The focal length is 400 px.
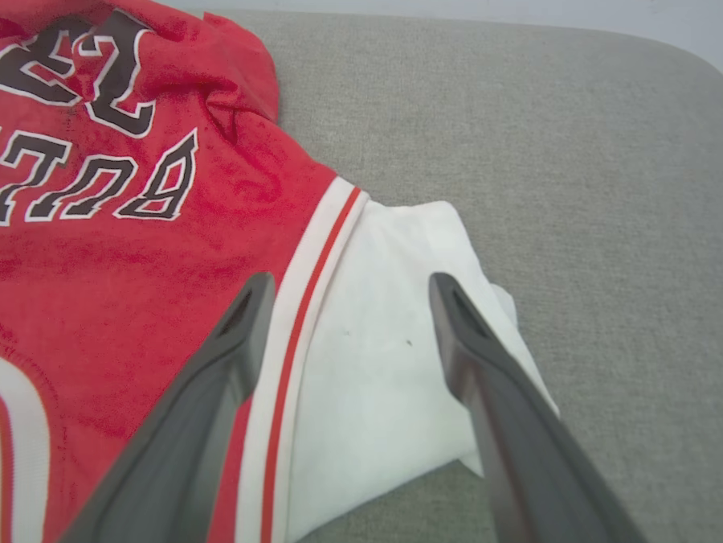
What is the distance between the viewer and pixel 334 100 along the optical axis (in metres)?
0.257

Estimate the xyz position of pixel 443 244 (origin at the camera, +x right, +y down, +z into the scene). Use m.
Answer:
(0.038, -0.013, 0.183)

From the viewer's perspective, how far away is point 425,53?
0.997 feet

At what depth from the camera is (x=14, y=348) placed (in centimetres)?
15.2

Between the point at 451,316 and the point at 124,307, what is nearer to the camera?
the point at 451,316

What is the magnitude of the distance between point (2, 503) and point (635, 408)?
238 millimetres

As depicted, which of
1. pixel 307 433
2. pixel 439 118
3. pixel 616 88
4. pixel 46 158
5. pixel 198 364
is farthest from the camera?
pixel 616 88

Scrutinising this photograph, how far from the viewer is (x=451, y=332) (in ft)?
0.297

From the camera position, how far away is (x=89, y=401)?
143mm

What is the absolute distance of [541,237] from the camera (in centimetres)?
20.3

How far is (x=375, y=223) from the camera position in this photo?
18.7 centimetres

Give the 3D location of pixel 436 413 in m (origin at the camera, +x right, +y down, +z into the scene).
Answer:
(0.029, 0.054, 0.153)

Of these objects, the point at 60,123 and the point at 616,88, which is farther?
the point at 616,88

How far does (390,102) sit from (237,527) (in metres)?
0.243

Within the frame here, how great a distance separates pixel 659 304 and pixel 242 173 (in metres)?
0.210

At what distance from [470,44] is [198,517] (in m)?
0.363

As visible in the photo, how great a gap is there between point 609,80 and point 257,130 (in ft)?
0.887

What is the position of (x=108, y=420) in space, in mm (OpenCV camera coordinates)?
(-92, 54, 140)

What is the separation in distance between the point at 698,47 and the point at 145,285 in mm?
706

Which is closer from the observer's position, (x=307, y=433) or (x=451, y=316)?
(x=451, y=316)

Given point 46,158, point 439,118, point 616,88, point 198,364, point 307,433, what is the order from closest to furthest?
point 198,364 → point 307,433 → point 46,158 → point 439,118 → point 616,88

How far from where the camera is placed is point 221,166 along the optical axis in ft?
0.649

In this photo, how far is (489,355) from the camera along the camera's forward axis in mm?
82
